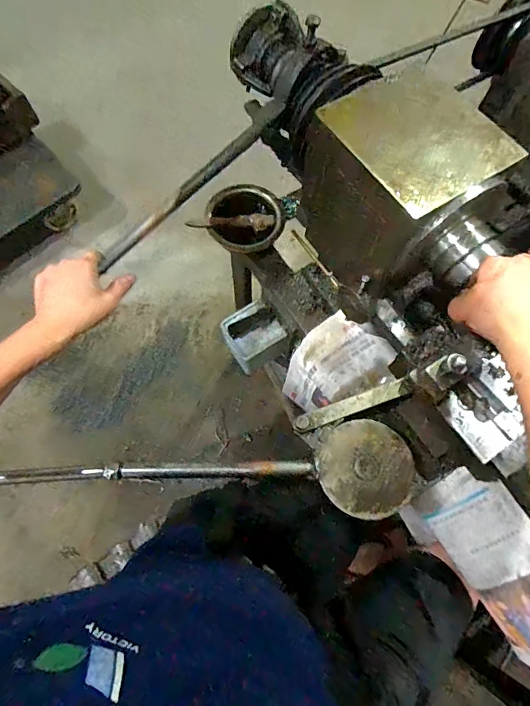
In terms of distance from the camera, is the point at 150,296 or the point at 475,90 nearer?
the point at 475,90

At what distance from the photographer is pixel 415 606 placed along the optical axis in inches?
23.87

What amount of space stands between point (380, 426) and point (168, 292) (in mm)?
1141

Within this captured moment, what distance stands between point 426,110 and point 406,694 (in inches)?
28.72

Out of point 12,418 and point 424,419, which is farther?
point 12,418

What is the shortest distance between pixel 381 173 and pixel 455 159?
7.9cm

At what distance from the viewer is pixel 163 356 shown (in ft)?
4.60

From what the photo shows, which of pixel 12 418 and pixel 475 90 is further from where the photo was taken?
pixel 12 418

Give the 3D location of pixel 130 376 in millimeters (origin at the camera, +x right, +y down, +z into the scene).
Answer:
(-459, 78, 1367)

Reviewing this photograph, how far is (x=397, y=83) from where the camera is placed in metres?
0.45

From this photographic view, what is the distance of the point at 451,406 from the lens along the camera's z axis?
430 mm

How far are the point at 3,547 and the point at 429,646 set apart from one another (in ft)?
3.88

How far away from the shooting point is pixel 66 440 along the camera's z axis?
1.30m

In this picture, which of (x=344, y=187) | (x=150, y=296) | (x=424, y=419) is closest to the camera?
(x=424, y=419)

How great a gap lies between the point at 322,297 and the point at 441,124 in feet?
1.03

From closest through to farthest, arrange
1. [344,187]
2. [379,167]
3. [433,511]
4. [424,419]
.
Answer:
[379,167], [424,419], [344,187], [433,511]

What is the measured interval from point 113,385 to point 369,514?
1159mm

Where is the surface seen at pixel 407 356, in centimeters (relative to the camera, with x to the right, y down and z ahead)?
(17.4, 0.4, 50.2)

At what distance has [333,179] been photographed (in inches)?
21.11

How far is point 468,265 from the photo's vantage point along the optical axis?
1.446 feet

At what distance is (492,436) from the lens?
424mm

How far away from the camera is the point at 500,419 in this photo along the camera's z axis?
424 millimetres

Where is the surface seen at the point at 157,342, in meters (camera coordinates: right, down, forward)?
(-0.389, -0.041, 1.443)
